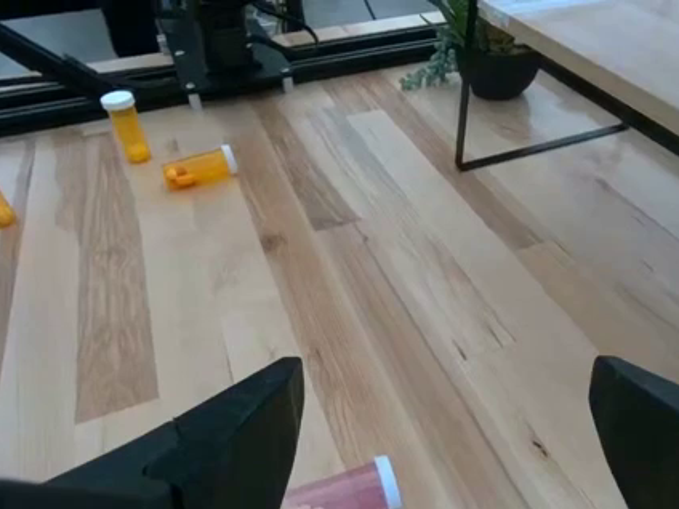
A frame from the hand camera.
Can you tell me whether the gripper should move up or down in the image to get away from the pink bottle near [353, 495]?
A) down
B) up
-> B
is the white cap near [388, 480] too far away for the fingertips if they can only reach 30 cm?
A) Yes
B) No
-> B
Based on the image, should the gripper go right or left to steer clear of the pink bottle?
A) right
B) left
-> A
Would the fingertips stop short of the pink bottle with the gripper advancing 8 cm?
A) Yes
B) No
-> A
